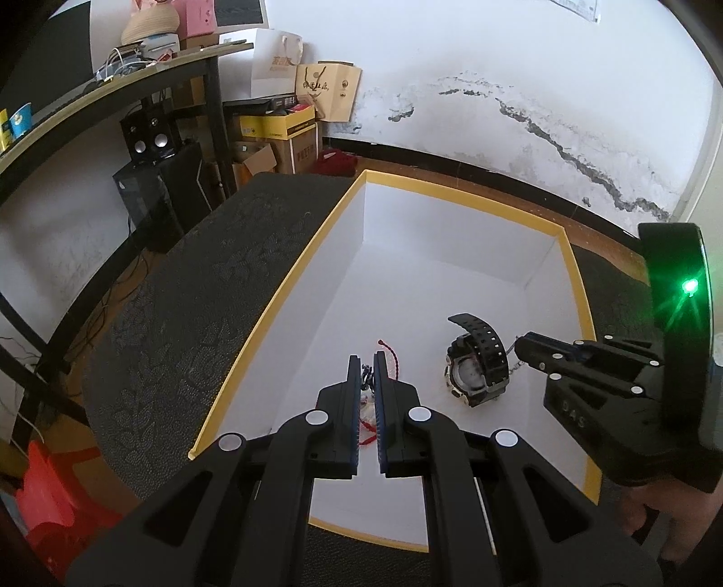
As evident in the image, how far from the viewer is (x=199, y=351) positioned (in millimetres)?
256

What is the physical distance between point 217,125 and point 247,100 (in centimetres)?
34.8

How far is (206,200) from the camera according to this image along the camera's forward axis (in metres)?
0.895

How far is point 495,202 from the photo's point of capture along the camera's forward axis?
263mm

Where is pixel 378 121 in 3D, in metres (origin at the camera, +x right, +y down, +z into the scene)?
(0.093, -0.974, 1.364)

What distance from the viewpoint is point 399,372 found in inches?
10.00

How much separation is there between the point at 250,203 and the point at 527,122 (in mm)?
1454

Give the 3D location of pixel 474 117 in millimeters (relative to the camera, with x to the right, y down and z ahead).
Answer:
(596, -931, 1173)

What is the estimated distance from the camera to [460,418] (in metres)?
0.225

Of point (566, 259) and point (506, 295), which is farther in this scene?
point (506, 295)

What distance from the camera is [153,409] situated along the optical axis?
0.678ft

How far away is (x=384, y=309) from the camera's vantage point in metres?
0.299

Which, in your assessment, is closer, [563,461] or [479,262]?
[563,461]

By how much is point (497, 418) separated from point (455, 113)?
149.5 cm

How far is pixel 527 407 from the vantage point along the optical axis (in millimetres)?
228

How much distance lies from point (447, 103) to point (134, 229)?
1.646 metres
